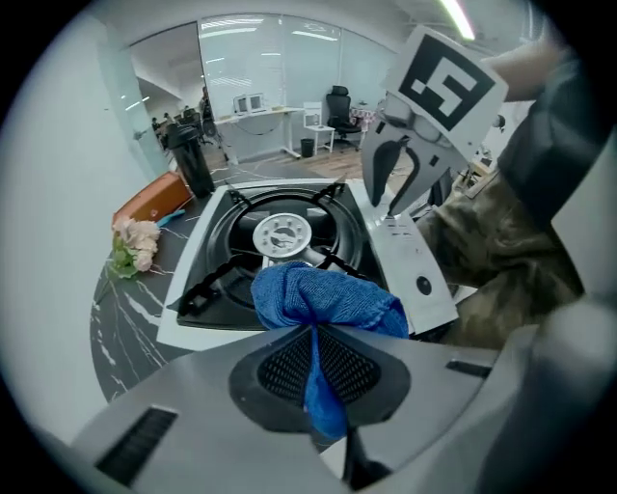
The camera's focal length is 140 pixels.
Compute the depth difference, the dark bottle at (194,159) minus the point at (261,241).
roughly 0.117 m

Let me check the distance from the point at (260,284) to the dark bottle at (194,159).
roughly 0.406 m

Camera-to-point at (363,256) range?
roughly 0.156 m

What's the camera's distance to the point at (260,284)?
roughly 0.109 m

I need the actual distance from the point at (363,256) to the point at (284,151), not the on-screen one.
roughly 2.810 m

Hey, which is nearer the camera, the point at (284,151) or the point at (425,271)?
the point at (425,271)

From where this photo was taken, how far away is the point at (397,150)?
roughly 0.139 m

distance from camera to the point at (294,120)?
roughly 1.797 m

